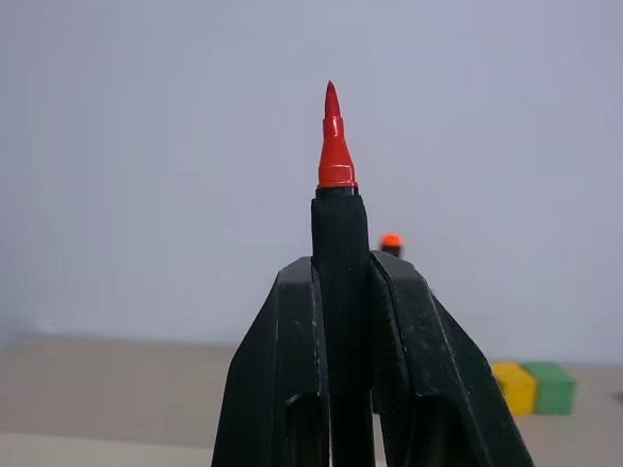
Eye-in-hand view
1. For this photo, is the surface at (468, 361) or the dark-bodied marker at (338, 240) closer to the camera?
surface at (468, 361)
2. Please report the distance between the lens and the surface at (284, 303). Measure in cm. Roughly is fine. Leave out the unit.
7
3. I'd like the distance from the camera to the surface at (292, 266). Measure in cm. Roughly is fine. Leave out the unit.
9
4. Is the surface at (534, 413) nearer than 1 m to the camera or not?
Yes
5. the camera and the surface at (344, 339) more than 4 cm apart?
Yes
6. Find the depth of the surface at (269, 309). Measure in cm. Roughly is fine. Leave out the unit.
7
